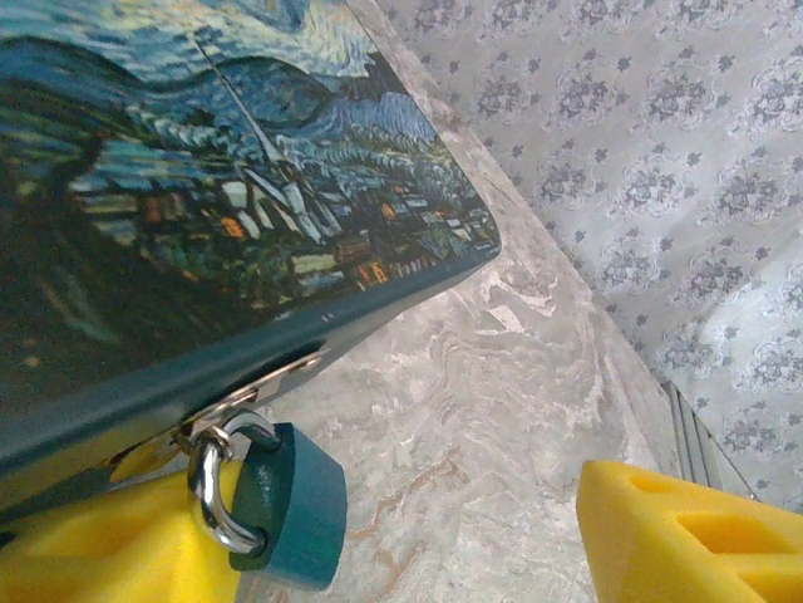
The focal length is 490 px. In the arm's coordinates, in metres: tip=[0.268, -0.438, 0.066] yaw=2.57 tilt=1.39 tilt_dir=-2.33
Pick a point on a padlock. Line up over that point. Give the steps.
Padlock: pixel (282, 530)
Where the gripper would land: (268, 562)
Error right in the image ≈ -0.021 m (measured parallel to the ground, though from here the point appears right of the landing spot)
Error up in the image ≈ -0.012 m (measured parallel to the ground, though from here the point appears above the landing spot)
Image right, in the arm's axes = (cos(yaw), sin(yaw)) = (cos(2.57), sin(2.57)) = (-0.841, 0.541)
Image up, in the arm's axes = (-sin(yaw), cos(yaw)) = (-0.541, -0.841)
Move = error right × image right + error up × image up = -0.021 × (-0.841, 0.541) + (-0.012) × (-0.541, -0.841) = (0.024, -0.001) m
Goal = tip + move = (0.268, -0.438) + (0.024, -0.001) = (0.292, -0.439) m
Length of the move = √(0.024² + (-0.001)²) = 0.024 m
Lined up before moving (within 0.02 m)? 0.024 ≥ 0.02, so no
